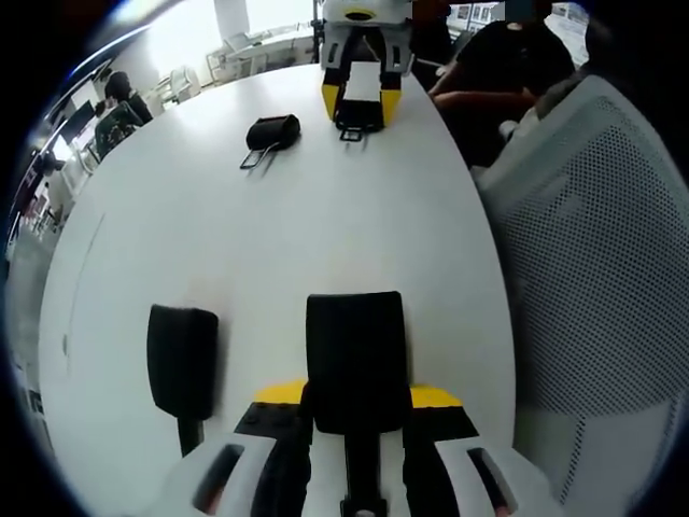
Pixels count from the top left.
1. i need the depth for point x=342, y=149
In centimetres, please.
The depth is 19.8cm.
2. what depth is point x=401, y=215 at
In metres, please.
Looks like 0.166m.
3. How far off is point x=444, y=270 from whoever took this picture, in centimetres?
I'd estimate 14.9cm.
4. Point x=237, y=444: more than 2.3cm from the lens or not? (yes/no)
Yes.
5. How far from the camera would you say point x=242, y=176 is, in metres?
Roughly 0.186m.
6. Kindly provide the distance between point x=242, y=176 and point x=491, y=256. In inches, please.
It comes to 9.1in.
